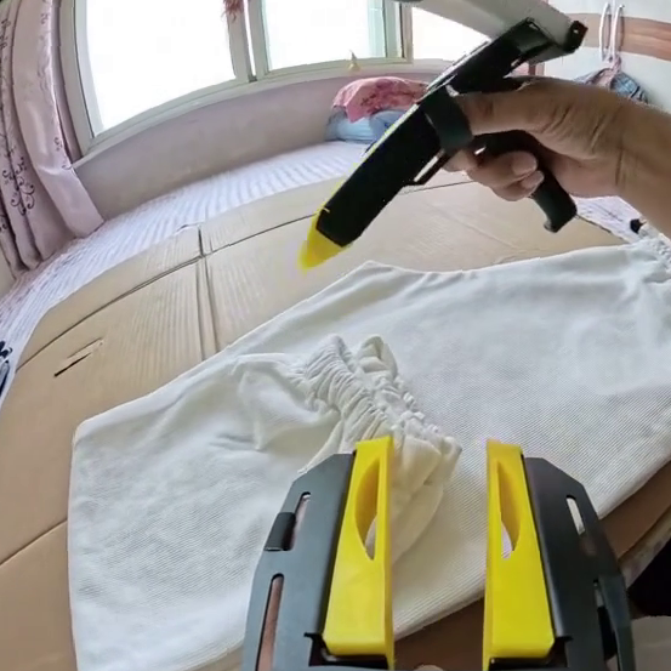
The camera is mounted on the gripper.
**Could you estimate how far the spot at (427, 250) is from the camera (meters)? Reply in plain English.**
The spot at (427, 250) sits 0.666 m from the camera.

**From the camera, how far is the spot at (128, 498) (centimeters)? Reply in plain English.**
The spot at (128, 498) lies at roughly 33.1 cm from the camera.

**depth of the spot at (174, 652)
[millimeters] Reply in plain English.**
The depth of the spot at (174, 652) is 193 mm.

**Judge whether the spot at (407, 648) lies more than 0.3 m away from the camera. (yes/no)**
no

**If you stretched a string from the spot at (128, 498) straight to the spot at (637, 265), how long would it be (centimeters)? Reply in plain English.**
The spot at (637, 265) lies at a distance from the spot at (128, 498) of about 80.5 cm.

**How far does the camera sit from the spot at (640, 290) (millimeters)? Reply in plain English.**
From where the picture was taken, the spot at (640, 290) is about 403 mm away.

